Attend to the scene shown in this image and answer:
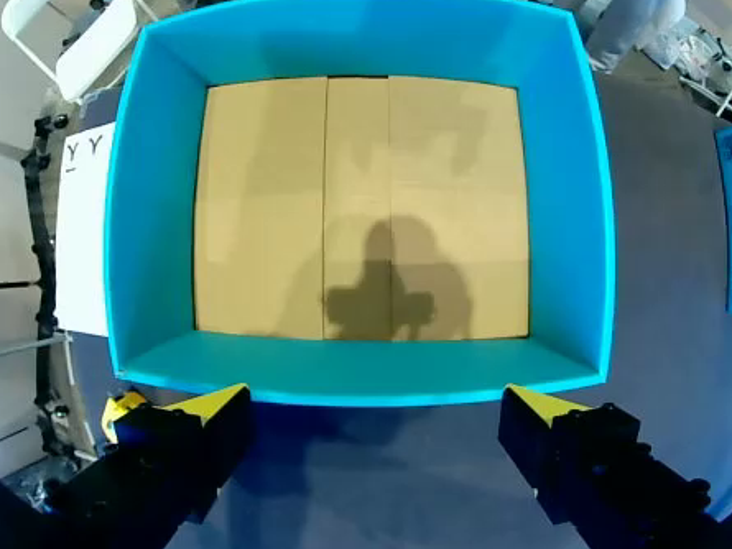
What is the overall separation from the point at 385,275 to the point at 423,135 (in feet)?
0.484

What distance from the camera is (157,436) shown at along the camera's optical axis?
58 mm

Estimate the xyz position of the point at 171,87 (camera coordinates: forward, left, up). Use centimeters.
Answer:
(26.4, 19.1, 17.8)

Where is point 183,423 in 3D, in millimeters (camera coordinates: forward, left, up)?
(68, 43, -35)

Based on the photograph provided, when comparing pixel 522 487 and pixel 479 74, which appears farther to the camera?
pixel 522 487

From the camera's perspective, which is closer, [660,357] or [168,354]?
[168,354]

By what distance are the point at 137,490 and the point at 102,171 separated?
46.4 centimetres

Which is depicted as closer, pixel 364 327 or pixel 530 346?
pixel 530 346

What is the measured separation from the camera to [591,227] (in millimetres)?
216

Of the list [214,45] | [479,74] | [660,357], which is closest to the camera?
[214,45]

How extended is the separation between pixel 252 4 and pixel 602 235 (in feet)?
1.044

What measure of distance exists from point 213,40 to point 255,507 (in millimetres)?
528

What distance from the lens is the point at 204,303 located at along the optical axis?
34.6cm

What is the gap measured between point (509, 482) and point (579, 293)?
0.884 ft

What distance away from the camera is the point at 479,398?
0.205 metres

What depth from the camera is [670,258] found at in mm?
331

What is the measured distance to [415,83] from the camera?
1.074 ft

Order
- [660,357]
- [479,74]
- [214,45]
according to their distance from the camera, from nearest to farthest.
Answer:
[214,45], [479,74], [660,357]

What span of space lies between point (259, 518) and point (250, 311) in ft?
0.943

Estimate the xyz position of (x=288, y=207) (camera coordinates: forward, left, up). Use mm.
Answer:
(338, 78, 66)

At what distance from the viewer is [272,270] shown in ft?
1.121

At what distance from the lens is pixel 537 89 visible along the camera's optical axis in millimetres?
277

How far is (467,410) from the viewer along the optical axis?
13.66 inches
